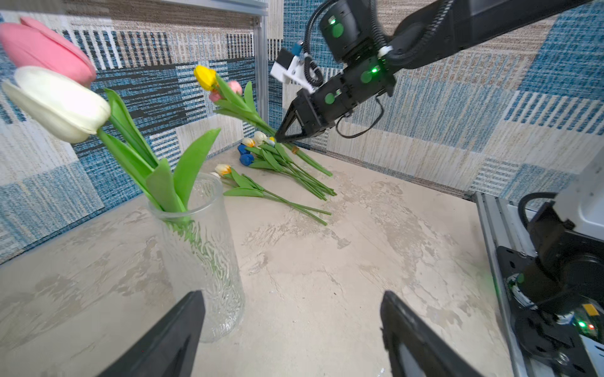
Operator: If the image's left-right axis were kept as is, which side of the vase seen at (196, 238) would the white tulip seen at (70, 110) be on: right or left?
Robot: Left.
Operator: A robot must reject the incorrect claim about distance to the camera. Which does it reject: the vase seen at (196, 238) is nearer or the white tulip seen at (70, 110) is nearer?
Robot: The vase is nearer.
Operator: If the photo is rotated 90 degrees clockwise, which ends up farther right: the pink tulip seen at (49, 47) or the white tulip seen at (70, 110)?
Robot: The pink tulip.
Operator: If you sort the vase seen at (196, 238) and the white tulip seen at (70, 110) by x ascending, which is at index 0, the white tulip seen at (70, 110) or the vase seen at (196, 238)?
Robot: The white tulip.
Operator: With depth measured from the camera, does `depth(the vase seen at (196, 238)) > depth(the white tulip seen at (70, 110))` hold?
Robot: Yes.
Operator: Which of the image's two halves, left or right, should you print if you want the pink tulip seen at (49, 47) out of the print?
Robot: Right.
